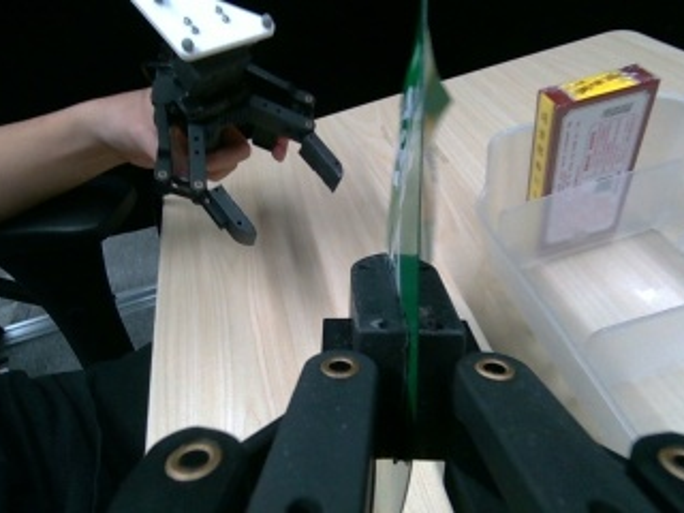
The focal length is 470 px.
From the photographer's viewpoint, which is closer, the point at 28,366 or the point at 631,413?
the point at 631,413

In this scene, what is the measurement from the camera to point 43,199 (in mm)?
423

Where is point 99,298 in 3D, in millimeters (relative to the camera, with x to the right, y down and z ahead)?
(-270, 46, 517)

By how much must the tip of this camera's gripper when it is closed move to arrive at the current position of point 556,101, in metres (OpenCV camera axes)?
(0.110, -0.092, 0.144)

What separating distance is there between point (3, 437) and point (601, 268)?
1.425 feet

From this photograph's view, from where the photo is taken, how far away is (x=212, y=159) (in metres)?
0.366

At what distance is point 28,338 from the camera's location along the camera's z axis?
4.447 ft

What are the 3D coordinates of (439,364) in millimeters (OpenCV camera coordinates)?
(16, 18, 76)

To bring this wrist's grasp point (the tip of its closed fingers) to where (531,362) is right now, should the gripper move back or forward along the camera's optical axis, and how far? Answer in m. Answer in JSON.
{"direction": "forward", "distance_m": 0.172}

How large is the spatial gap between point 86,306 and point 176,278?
6.91 inches

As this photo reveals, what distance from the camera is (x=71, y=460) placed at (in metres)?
0.336

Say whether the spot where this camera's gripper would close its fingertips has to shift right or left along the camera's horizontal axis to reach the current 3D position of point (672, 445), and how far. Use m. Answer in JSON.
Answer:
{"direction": "right", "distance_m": 0.030}

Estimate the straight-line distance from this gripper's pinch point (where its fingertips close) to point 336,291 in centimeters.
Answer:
24.8

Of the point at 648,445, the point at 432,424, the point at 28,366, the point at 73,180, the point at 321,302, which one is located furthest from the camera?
the point at 28,366

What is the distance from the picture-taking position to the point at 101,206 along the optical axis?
0.429 meters

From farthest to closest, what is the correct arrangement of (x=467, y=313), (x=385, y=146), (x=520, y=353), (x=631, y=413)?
(x=385, y=146) → (x=467, y=313) → (x=520, y=353) → (x=631, y=413)

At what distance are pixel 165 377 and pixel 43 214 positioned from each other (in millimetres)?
210

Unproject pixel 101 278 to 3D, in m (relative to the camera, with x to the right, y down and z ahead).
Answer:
(-0.264, 0.025, 0.510)

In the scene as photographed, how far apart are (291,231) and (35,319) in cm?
129.9

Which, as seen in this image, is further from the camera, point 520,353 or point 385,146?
point 385,146

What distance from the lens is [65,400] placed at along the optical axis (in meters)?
0.387

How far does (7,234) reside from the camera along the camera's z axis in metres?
0.409

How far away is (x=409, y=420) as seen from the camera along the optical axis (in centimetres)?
7.8

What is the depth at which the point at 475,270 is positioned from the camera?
13.65 inches

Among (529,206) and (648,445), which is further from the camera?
(529,206)

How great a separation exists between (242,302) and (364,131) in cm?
25.7

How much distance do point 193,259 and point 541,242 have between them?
0.953ft
